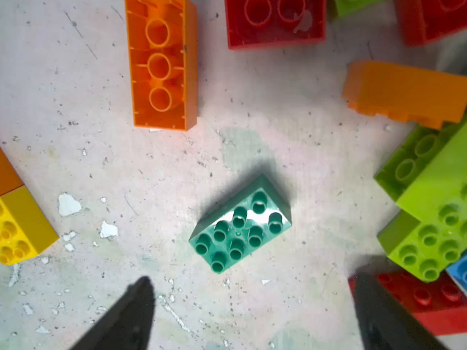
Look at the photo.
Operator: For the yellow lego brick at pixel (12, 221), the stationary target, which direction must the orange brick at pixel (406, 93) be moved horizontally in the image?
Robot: Left.
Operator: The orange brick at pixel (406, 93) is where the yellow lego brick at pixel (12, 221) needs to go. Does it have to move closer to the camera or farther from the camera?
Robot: Closer.
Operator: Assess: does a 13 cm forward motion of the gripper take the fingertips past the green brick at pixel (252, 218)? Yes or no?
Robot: Yes.
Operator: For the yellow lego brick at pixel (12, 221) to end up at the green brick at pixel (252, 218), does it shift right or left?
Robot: Right.
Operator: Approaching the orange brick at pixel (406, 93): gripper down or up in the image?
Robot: Up.
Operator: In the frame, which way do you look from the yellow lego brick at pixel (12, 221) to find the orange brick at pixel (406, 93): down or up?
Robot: Up.
